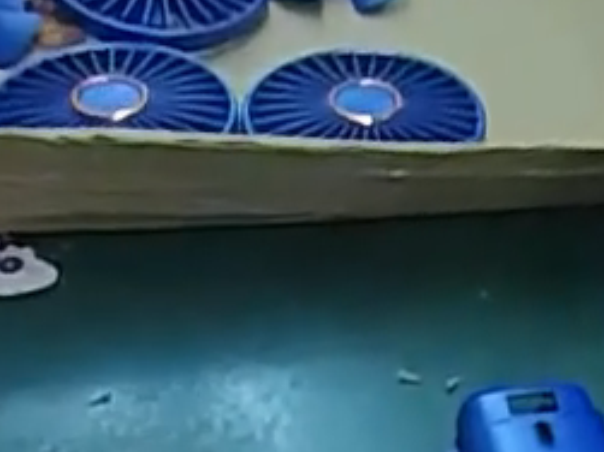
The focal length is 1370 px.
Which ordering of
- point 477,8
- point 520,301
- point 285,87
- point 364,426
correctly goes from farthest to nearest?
point 477,8 → point 285,87 → point 520,301 → point 364,426

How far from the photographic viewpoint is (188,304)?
454 millimetres

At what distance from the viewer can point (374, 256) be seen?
46.7 centimetres

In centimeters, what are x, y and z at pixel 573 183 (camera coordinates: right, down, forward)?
(9.1, -1.4, 45.5)

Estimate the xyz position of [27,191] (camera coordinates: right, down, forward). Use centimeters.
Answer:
(-8.5, -1.1, 44.5)

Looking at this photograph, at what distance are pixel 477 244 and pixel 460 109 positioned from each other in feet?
0.188

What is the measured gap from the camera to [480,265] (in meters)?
0.462

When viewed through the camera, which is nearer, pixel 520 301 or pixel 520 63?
pixel 520 301

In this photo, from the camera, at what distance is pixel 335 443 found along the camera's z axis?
0.403m

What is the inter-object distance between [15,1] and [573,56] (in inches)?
10.79

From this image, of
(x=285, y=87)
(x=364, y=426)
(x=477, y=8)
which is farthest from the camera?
(x=477, y=8)

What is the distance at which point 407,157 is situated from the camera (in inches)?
17.13

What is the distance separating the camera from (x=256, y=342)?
43.9cm

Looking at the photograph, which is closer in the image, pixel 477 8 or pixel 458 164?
pixel 458 164

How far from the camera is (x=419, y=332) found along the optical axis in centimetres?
43.7

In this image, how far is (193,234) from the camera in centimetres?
46.8

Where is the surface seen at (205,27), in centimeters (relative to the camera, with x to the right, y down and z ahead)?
(-3.8, -7.9, 55.6)

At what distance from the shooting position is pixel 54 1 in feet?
1.799

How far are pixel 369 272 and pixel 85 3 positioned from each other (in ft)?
0.576

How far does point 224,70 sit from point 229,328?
121 mm

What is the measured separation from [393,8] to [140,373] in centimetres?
22.1

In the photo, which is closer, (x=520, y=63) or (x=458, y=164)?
(x=458, y=164)

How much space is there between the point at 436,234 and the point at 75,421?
14.2 centimetres
